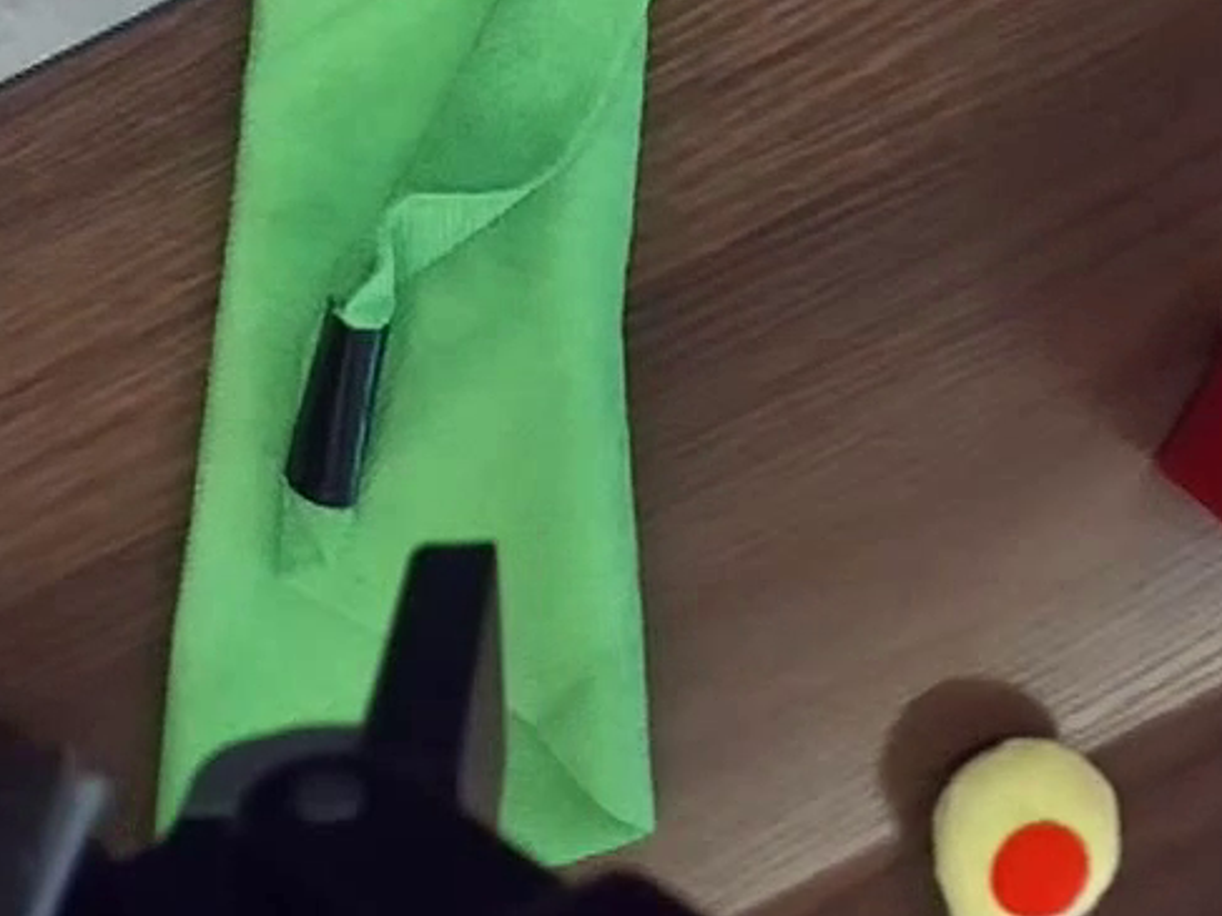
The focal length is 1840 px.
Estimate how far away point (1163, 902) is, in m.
0.535
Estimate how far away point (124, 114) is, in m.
0.406
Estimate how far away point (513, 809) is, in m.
0.470
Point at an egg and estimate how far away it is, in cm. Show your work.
Pixel: (1027, 816)
Edge pixels: (932, 845), (1117, 834)
Size in pixels = √((1117 − 932)² + (845 − 834)²) = 185 px
Real size ≈ 4.9 cm
Distance = focal length × real size ÷ size in pixels = 1840 × 4.9 ÷ 185 = 48.7 cm
